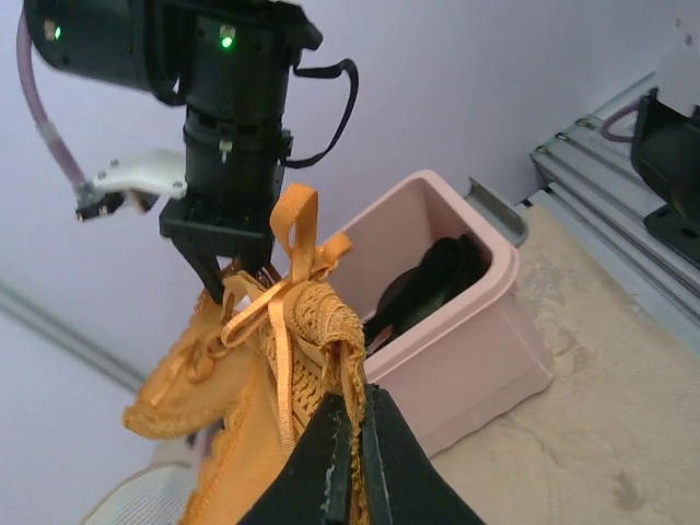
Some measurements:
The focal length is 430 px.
Question: Distance of the spot at (2, 217) from the lens (cm)?
Answer: 58.3

Question: Need depth of the spot at (264, 407) from the camera. Measure in cm.
Answer: 16.5

Question: What's the camera's distance to the spot at (433, 387) (cm)?
Answer: 30.4

